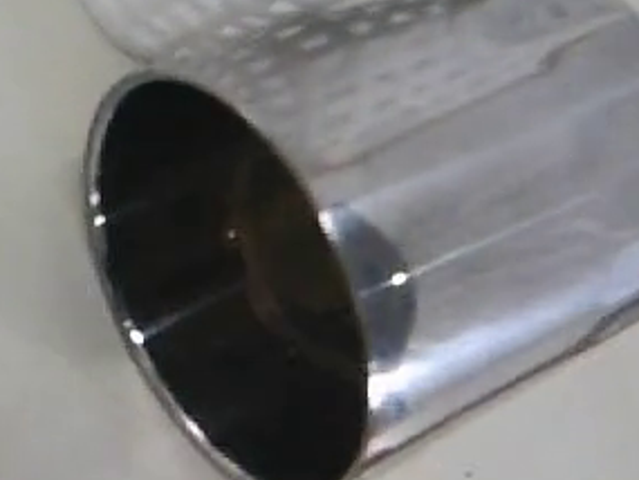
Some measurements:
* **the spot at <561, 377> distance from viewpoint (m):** 0.233
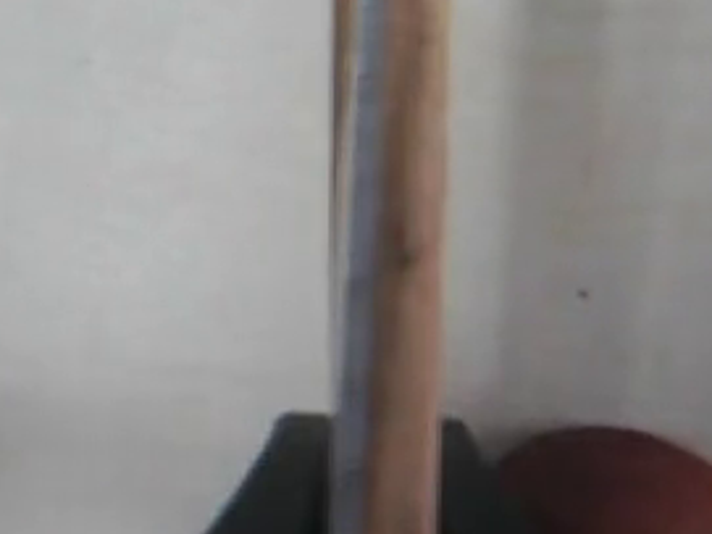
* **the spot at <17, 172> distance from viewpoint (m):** 0.138
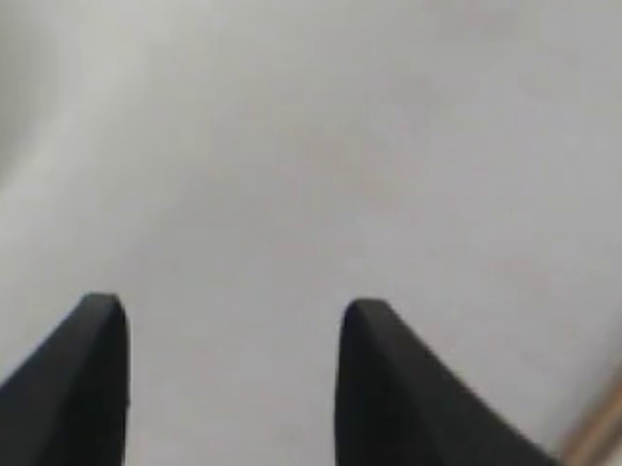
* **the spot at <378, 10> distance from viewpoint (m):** 0.266
